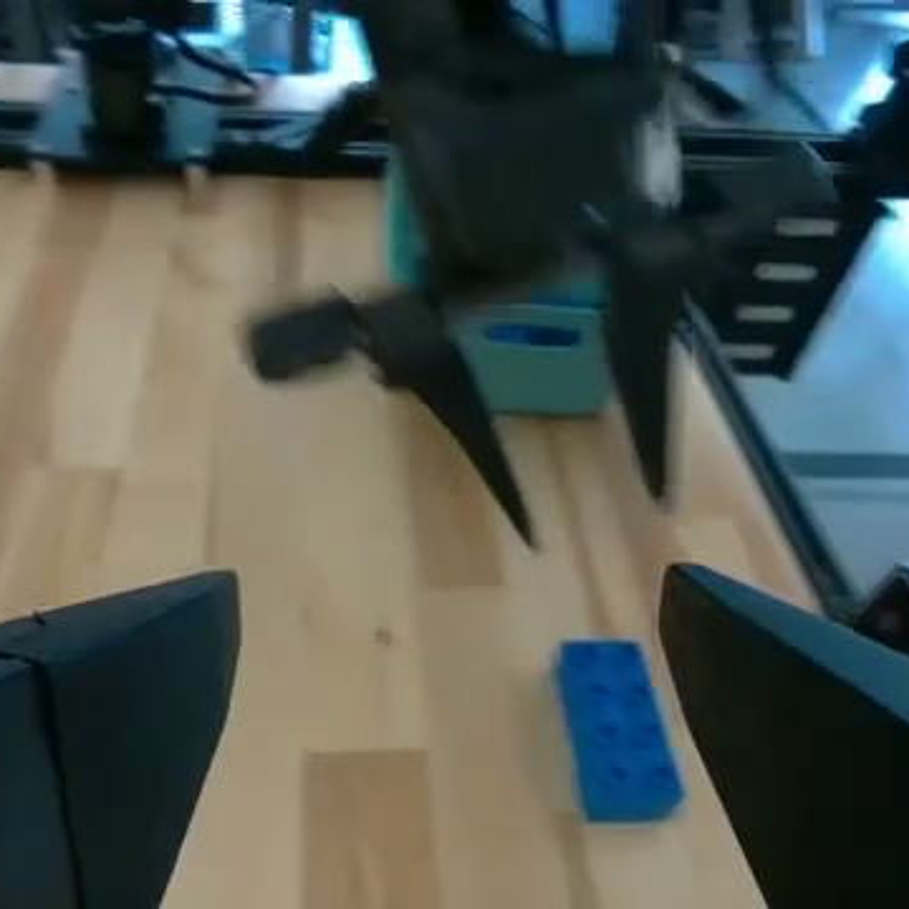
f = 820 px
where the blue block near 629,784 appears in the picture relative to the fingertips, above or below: below
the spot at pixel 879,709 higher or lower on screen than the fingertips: lower
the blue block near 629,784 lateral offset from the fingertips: right 8 cm
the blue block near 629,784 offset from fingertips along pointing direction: 13 cm
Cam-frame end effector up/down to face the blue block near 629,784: down
